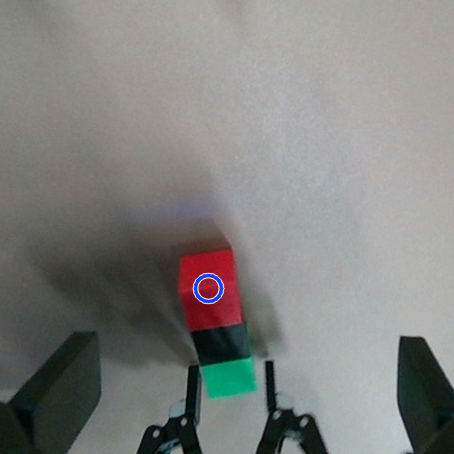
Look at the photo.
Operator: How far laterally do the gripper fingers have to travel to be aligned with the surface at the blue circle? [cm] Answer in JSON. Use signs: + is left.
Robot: {"left_cm": 3.1}
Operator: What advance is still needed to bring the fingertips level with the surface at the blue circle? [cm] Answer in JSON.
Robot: {"value_cm": 12.5}
